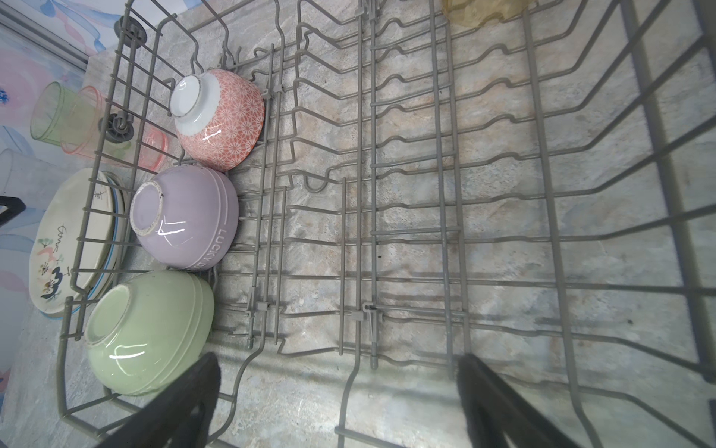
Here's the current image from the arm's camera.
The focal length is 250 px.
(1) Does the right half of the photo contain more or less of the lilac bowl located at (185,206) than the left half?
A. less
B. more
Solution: A
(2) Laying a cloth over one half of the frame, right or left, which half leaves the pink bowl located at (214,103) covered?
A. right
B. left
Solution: B
